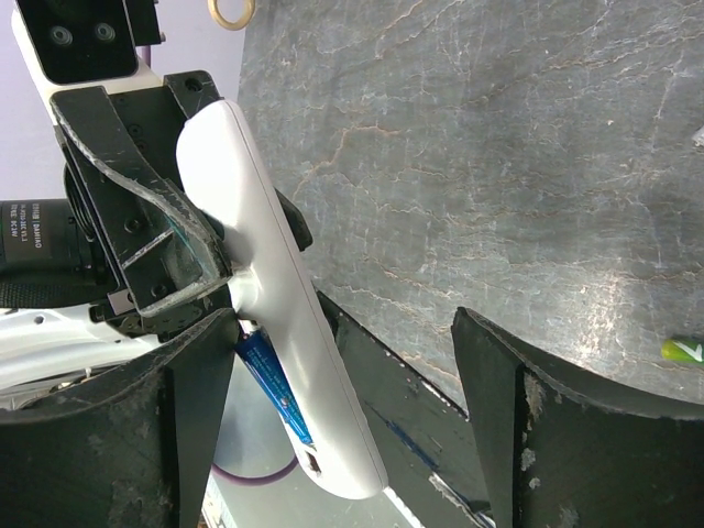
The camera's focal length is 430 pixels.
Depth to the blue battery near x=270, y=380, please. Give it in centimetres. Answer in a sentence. The z-distance from the camera to the blue battery near x=270, y=380 is 14.3 centimetres.
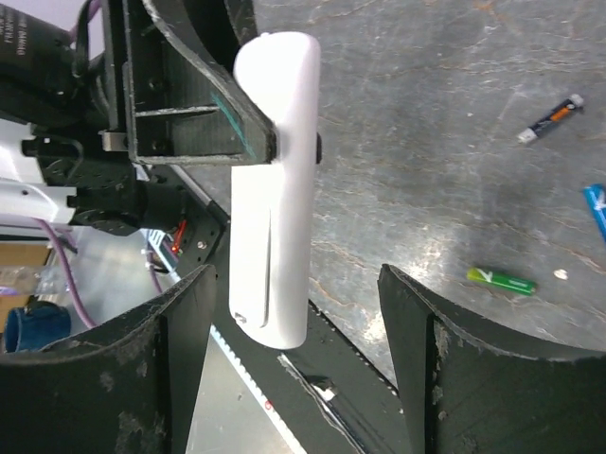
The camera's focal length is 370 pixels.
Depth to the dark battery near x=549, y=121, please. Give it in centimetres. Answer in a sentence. The z-distance from the camera to the dark battery near x=549, y=121 is 25.1 centimetres.
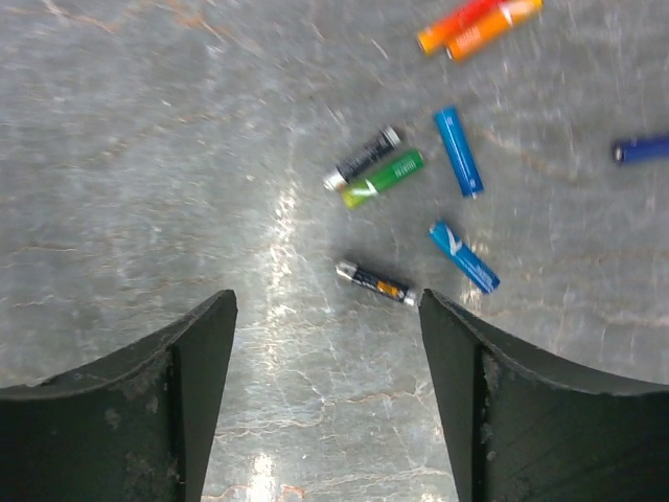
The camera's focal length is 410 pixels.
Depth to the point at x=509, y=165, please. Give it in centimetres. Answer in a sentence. The z-distance from the camera to the point at x=509, y=165 is 19.6 centimetres.
